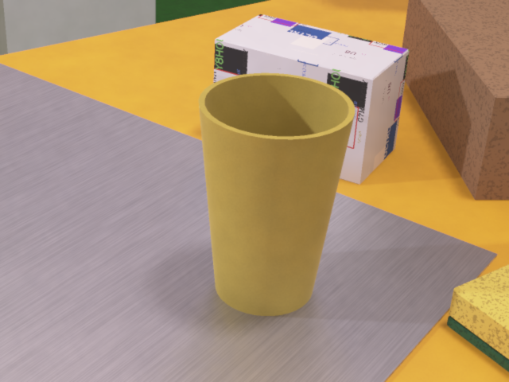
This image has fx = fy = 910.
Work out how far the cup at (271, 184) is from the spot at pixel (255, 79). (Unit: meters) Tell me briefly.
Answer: approx 0.073 metres
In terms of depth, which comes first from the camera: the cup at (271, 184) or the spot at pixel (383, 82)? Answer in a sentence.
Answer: The cup at (271, 184) is closest.
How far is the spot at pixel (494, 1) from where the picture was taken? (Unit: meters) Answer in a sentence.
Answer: The camera is 0.720 metres from the spot at pixel (494, 1).
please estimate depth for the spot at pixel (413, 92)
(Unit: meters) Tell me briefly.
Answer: 0.737 metres or so.
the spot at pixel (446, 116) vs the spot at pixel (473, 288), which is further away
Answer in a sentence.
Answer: The spot at pixel (446, 116) sits farther back.
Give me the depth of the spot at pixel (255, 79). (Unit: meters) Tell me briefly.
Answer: About 0.474 metres.
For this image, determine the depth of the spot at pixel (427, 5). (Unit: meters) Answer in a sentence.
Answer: It's 0.703 metres away.
